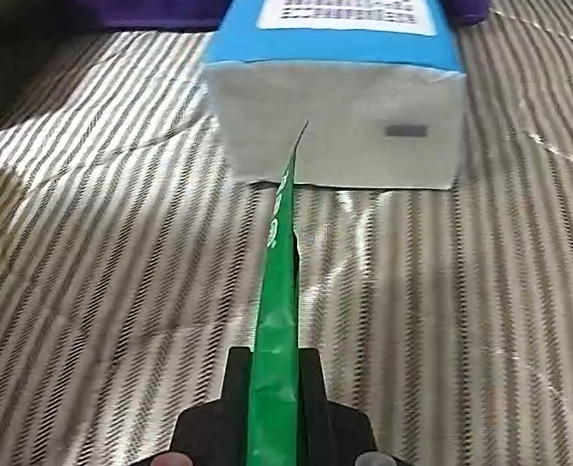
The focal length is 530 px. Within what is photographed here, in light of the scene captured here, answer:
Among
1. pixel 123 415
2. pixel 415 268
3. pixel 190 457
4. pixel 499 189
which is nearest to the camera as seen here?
pixel 190 457

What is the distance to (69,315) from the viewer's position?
17.8 cm

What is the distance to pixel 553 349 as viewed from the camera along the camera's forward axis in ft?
0.512

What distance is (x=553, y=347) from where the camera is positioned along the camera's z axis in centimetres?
15.6

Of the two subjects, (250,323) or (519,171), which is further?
(519,171)

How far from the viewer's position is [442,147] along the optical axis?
0.605 ft

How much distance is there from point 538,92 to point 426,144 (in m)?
0.115

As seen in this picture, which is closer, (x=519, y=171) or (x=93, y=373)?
(x=93, y=373)

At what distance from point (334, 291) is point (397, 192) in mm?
53

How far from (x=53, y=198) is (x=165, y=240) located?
6.6cm

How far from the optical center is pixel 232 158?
199mm

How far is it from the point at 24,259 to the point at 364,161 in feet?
0.467

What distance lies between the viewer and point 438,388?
15.2 cm

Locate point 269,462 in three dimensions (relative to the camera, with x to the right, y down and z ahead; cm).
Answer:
(-0.3, 3.7, 7.8)

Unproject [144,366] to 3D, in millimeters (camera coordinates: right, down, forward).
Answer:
(-46, 44, 163)

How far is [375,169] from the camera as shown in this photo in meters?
0.196

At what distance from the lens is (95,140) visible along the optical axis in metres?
0.246

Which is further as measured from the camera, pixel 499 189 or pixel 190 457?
pixel 499 189

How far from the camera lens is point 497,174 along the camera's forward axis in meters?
0.209

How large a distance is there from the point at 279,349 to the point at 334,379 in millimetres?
66

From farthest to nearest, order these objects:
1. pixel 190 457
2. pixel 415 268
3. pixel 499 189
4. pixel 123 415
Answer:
pixel 499 189 → pixel 415 268 → pixel 123 415 → pixel 190 457

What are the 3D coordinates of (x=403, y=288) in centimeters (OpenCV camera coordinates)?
(4.1, 1.9, 17.8)

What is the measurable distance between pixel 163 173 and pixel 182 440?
0.155m
